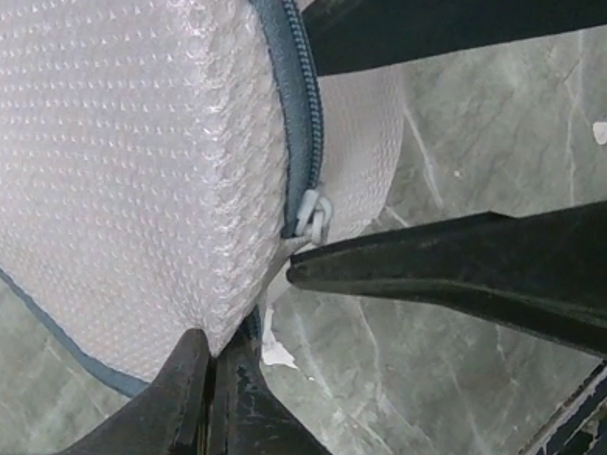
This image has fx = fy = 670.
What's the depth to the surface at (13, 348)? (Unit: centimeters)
28 cm

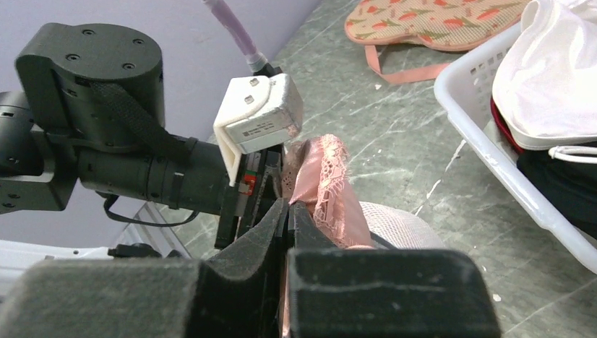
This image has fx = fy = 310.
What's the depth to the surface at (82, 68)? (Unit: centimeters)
17 cm

